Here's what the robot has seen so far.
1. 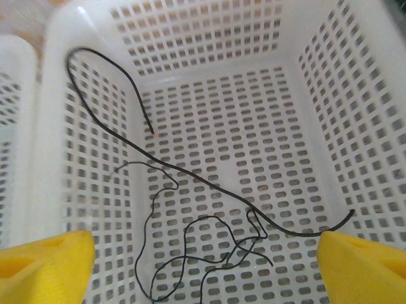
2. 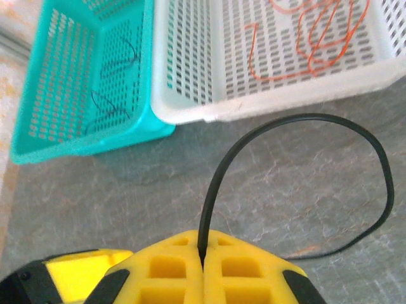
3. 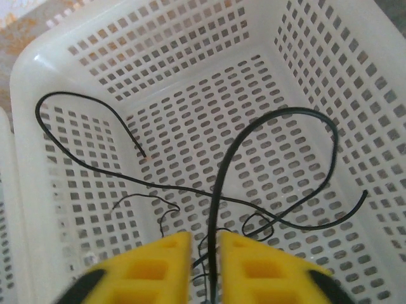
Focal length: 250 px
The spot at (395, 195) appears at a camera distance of 17.4 cm.
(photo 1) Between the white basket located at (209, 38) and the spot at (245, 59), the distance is 5.1 cm.
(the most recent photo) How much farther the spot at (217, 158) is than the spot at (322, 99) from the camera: 4.0 cm.
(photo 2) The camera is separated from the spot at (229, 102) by 20.9 cm.
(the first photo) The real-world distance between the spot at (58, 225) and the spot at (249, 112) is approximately 20.7 cm.
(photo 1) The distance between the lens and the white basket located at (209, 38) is 26.2 cm.
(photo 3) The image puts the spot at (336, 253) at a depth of 21.0 cm.
